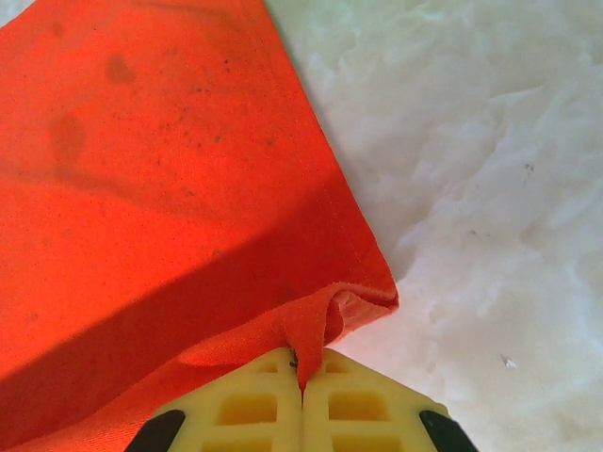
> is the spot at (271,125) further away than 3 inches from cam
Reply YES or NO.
YES
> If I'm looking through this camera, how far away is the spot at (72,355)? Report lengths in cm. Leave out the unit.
23.6
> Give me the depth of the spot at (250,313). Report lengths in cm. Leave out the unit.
20.2
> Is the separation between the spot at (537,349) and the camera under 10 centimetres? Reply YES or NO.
NO
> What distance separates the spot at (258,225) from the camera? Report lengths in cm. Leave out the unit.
20.7
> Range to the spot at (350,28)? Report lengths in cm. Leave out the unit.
20.6
